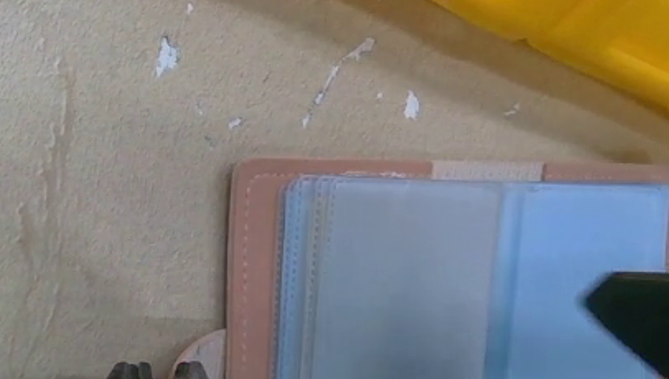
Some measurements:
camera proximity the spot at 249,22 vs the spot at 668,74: The spot at 249,22.
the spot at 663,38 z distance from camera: 19.3 cm.
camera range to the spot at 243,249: 17.1 cm.
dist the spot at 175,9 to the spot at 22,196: 5.5 cm.
